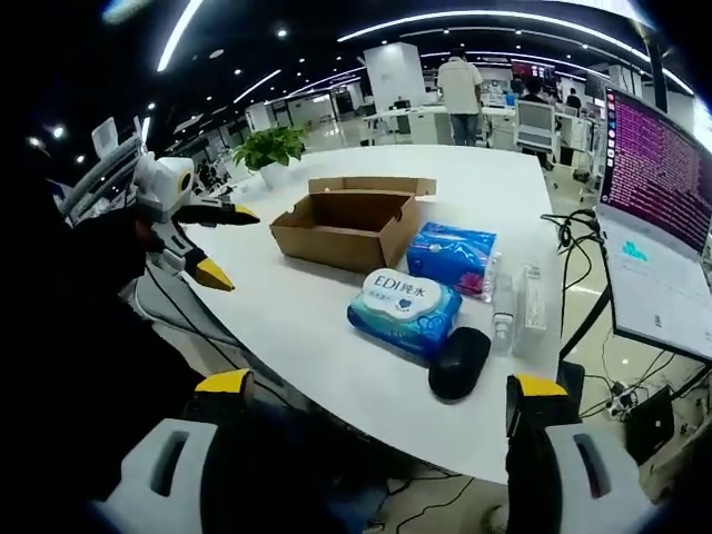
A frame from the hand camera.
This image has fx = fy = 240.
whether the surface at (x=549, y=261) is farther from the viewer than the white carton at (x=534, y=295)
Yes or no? yes
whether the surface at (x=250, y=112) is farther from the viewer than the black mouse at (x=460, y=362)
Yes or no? yes
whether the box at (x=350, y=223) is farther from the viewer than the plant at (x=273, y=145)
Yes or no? no
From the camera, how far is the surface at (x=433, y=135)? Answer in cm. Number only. 288.2
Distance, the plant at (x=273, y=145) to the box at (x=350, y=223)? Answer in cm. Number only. 69.0
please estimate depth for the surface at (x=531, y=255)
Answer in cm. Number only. 38.3
